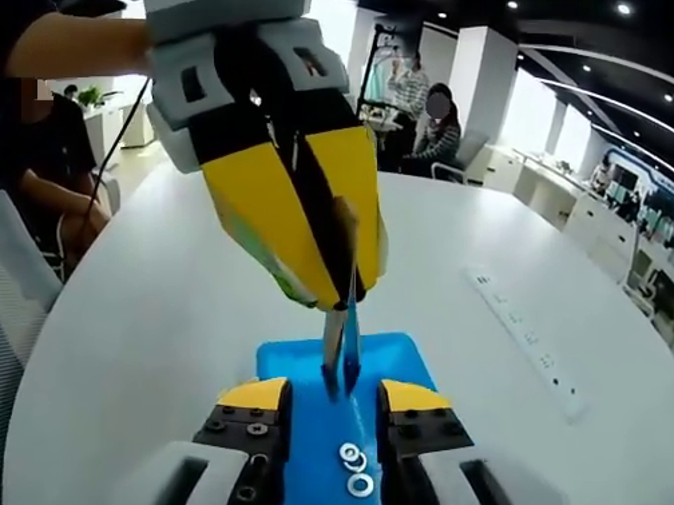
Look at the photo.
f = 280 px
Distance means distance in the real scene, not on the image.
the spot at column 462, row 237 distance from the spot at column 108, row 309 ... 579 mm
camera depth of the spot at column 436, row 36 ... 3304 mm
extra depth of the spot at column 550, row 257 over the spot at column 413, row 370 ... 336 mm
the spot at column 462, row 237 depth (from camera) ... 517 mm
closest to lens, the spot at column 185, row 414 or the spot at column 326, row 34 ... The spot at column 185, row 414
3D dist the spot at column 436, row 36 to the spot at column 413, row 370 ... 4930 mm
